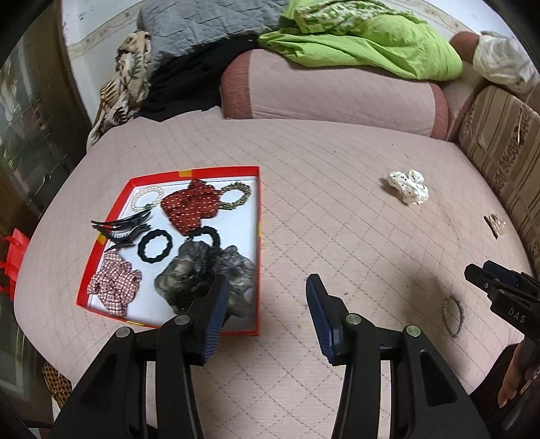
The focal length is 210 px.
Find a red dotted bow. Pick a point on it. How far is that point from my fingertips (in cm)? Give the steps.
Where the fingertips would meet: pixel (268, 279), depth ≈ 13.1 cm
Red dotted bow: pixel (191, 206), depth ≈ 26.8 cm
Forward = object depth - fingertip depth = 26.8 - 13.1 = 13.7 cm
Right of the fingertips ≈ -10.5 cm
Down from the fingertips ≈ -6.1 cm
Total distance = sqrt(forward^2 + right^2 + down^2) = sqrt(13.7^2 + (-10.5)^2 + (-6.1)^2) = 18.3 cm
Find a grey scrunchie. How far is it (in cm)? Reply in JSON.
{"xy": [198, 280], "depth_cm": 19.8}
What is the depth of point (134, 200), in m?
0.326
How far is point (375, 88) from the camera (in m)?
0.453
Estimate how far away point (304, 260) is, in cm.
25.9
